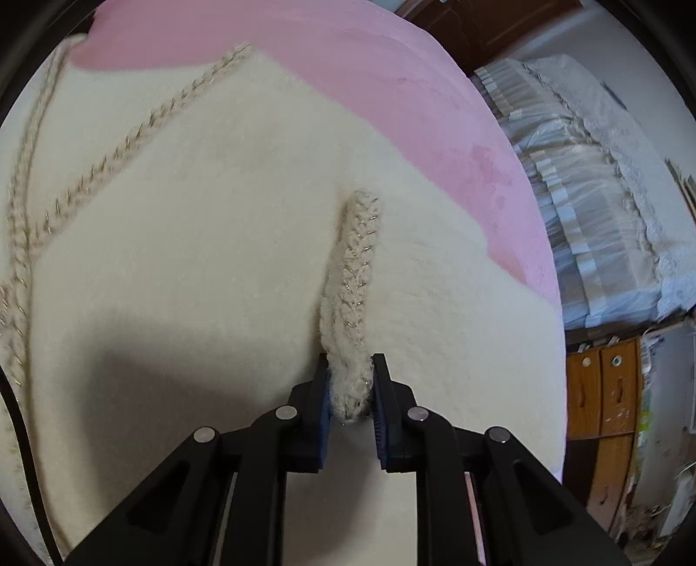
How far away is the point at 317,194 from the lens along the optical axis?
13.2 cm

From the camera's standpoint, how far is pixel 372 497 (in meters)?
0.11

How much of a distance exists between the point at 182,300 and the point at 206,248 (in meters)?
0.02

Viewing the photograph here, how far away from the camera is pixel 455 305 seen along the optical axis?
148mm

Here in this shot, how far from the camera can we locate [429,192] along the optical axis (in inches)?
7.20

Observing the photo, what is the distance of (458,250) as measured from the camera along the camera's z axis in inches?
6.41

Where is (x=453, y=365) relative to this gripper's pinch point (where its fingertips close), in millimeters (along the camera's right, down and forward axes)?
(61, 5, 9)

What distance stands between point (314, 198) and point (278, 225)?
0.03 m

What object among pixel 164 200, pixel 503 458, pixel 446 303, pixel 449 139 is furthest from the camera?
pixel 449 139

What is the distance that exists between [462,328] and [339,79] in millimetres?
256

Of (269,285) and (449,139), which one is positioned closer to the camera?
(269,285)

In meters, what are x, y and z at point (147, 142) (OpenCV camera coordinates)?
(-0.101, -0.078, 0.091)

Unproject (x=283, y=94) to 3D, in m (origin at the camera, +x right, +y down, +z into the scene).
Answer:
(-0.040, -0.129, 0.133)

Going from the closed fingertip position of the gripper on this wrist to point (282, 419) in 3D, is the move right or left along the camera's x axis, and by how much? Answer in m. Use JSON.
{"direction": "left", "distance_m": 0.018}

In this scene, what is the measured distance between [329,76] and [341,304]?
233mm

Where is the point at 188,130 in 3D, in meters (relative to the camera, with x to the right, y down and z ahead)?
(-0.083, -0.087, 0.103)

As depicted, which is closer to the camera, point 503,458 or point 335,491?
point 503,458

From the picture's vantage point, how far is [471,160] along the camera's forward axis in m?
0.29

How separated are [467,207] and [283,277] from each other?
0.21 meters

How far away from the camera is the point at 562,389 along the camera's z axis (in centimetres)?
29.4

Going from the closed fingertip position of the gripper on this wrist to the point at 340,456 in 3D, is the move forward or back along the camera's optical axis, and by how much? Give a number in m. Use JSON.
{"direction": "back", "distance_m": 0.024}

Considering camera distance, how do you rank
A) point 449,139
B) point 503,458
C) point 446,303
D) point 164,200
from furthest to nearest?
point 449,139 > point 446,303 > point 164,200 > point 503,458

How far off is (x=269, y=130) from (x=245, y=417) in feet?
0.47

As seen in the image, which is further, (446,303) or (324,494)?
(446,303)

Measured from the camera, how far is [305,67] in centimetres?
18.4

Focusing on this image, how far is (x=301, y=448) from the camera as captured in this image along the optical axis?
0.06m

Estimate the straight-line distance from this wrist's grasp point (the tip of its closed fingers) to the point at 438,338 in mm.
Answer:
51
